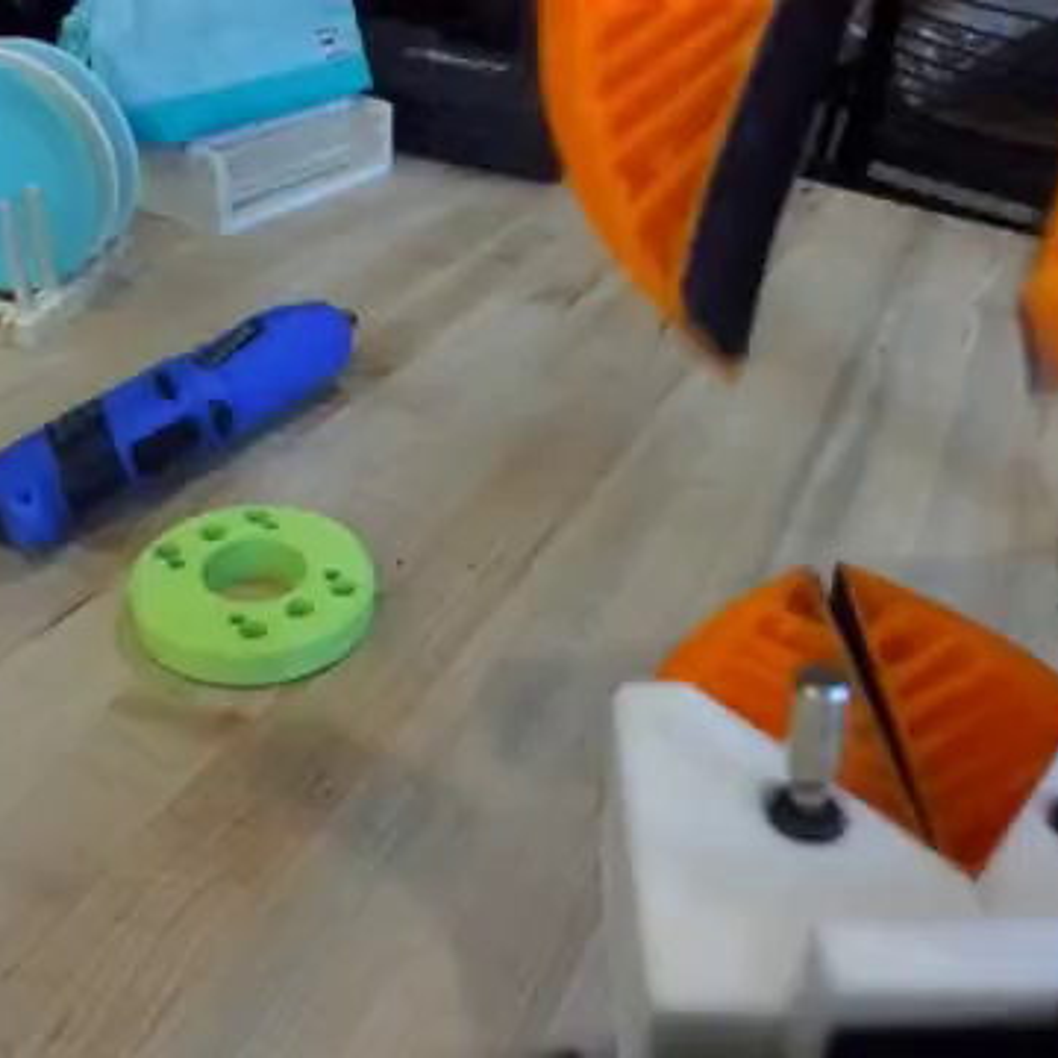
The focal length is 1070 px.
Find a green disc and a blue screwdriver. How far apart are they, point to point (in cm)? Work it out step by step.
Green disc: at (248, 589), depth ~ 41.4 cm
Blue screwdriver: at (160, 427), depth ~ 44.9 cm
Difference in the image plane ~ 8.2 cm
Depth difference = 44.9 - 41.4 = 3.5 cm
Distance = sqrt(difference in the image plane**2 + depth difference**2) = sqrt(8.2**2 + 3.5**2) = 8.9 cm
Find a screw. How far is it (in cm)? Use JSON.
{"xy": [815, 736], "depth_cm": 14.0}
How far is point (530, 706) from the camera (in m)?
0.389
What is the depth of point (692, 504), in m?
0.507
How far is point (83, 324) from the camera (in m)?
0.578
